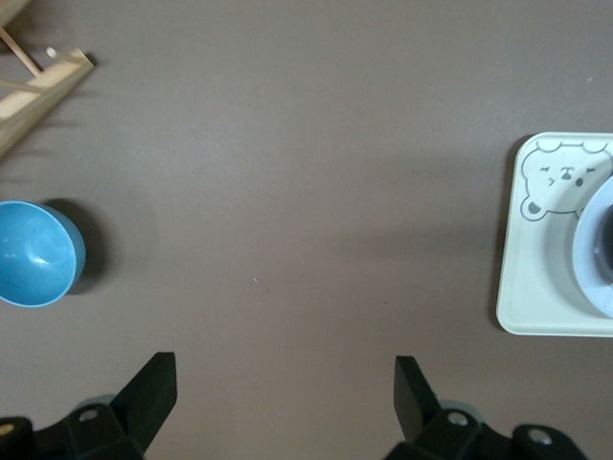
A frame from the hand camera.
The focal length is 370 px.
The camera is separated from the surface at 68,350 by 21.1 in.
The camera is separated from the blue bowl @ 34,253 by 19.5 in.
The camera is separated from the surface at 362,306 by 20.1 in.
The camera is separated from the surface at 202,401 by 21.4 in.
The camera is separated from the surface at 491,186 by 18.7 in.
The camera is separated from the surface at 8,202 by 17.3 in.
